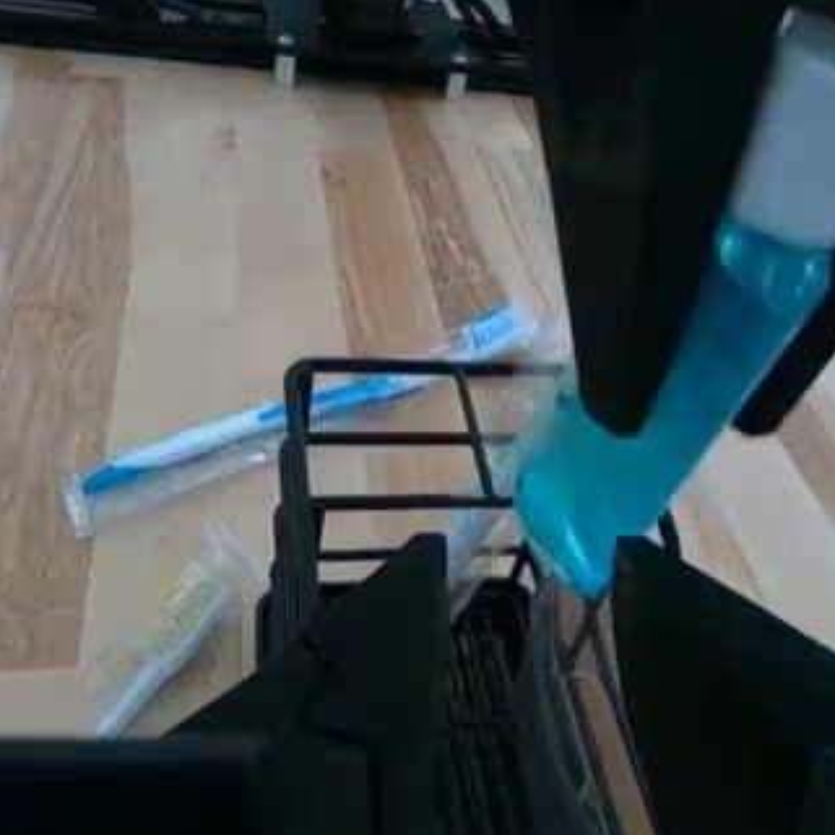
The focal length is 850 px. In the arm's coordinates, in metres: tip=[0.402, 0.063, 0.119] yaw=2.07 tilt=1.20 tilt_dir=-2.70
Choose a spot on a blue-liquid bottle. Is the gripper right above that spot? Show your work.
Blue-liquid bottle: at (685, 368)
Spot straight below the gripper: below the image
Error right in the image: about 0.018 m
Error up in the image: about 0.023 m
Image right, in the arm's axes = (cos(yaw), sin(yaw)) = (cos(2.07), sin(2.07)) = (-0.479, 0.878)
Image up, in the arm's axes = (-sin(yaw), cos(yaw)) = (-0.878, -0.479)
Move = error right * image right + error up * image up = 0.018 * (-0.479, 0.878) + 0.023 * (-0.878, -0.479) = (-0.029, 0.005) m
Target = tip + move = (0.402, 0.063) + (-0.029, 0.005) = (0.373, 0.068) m
Length of the move = sqrt((-0.029)^2 + 0.005^2) = 0.029 m
Lined up (within 0.02 m)? 0.029 >= 0.02, so no
